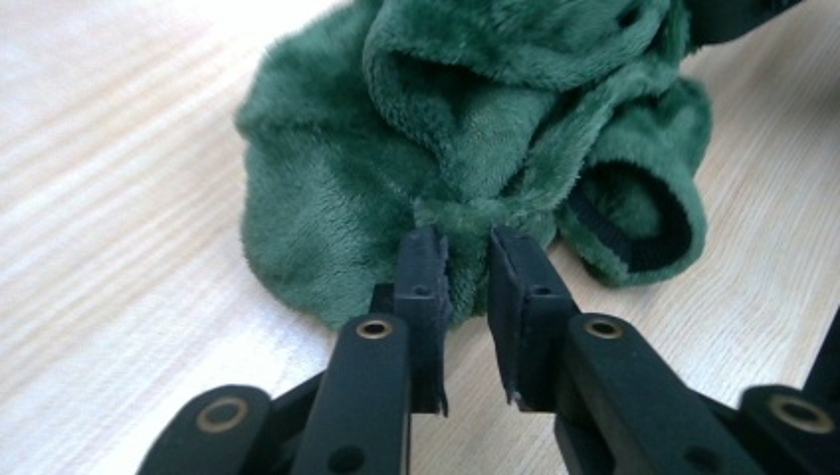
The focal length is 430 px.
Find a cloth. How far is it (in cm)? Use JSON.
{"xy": [462, 115], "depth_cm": 11.9}
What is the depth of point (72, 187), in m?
0.147
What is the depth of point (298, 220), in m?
0.114
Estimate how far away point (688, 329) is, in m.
0.153
